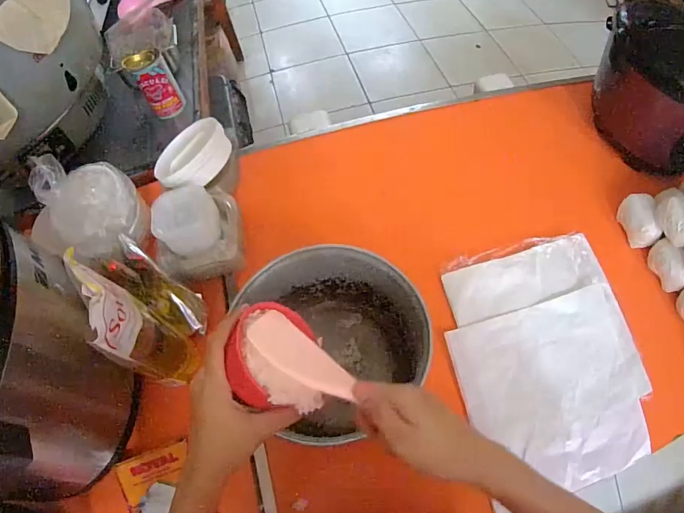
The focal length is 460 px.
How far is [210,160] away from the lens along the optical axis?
669mm

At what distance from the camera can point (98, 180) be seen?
63.0 cm

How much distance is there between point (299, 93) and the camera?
2.03 m

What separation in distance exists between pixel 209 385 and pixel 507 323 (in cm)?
42.6

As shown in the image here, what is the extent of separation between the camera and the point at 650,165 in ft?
2.23

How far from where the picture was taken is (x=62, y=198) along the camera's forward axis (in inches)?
21.88

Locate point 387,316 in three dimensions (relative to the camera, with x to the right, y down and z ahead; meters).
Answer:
(0.062, 0.080, 0.616)

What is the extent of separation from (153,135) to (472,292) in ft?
2.32

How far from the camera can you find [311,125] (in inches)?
32.66

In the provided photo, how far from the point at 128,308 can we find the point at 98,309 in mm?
50

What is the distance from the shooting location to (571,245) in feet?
2.11

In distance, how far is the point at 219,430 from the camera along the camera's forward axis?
13.90 inches

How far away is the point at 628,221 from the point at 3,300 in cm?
84.1

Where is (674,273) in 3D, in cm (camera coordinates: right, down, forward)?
(51.6, 2.4, 57.3)

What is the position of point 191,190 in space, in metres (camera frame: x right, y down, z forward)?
(-0.213, -0.095, 0.626)

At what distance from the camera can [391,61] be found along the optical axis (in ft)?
6.80
